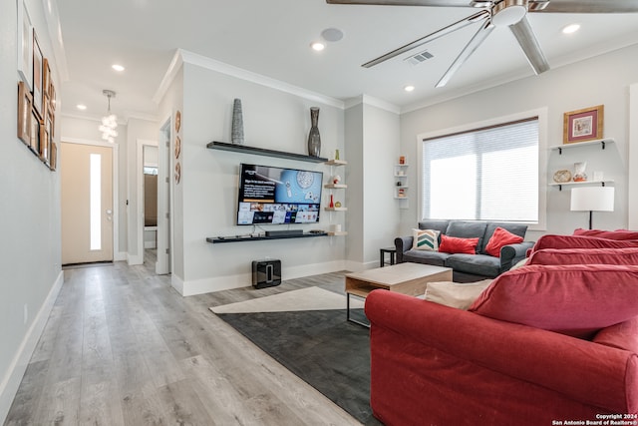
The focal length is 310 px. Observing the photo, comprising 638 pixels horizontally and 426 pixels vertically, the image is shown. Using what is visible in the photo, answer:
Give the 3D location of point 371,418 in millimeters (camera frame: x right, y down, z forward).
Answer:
(269, 1056, 1589)

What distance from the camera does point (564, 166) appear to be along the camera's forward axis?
3934 mm

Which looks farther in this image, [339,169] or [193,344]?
[339,169]

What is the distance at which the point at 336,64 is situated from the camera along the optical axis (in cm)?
408

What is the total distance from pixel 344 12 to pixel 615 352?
319cm

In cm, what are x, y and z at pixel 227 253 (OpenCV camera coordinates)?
(-124, 56, 420)

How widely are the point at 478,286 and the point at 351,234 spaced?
4.03 metres

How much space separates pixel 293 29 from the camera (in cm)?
329

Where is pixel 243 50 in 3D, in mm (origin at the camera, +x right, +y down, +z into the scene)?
(-913, -1971, 3748)

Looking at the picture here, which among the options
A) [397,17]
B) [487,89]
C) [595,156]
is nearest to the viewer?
[397,17]

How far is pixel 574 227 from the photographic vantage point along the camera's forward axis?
12.6ft

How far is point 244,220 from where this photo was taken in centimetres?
428

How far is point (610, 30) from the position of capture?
332 centimetres

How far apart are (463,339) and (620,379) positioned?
1.36 ft

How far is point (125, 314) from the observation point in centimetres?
316

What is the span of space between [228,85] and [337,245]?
3.05 metres

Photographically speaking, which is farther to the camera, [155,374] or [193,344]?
[193,344]

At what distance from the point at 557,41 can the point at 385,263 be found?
377 centimetres

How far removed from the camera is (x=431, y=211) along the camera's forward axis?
5.46 metres

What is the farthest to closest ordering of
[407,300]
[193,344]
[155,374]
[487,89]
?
[487,89]
[193,344]
[155,374]
[407,300]

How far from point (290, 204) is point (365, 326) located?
2398 mm

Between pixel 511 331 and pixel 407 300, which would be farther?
pixel 407 300

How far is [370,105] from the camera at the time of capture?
532cm
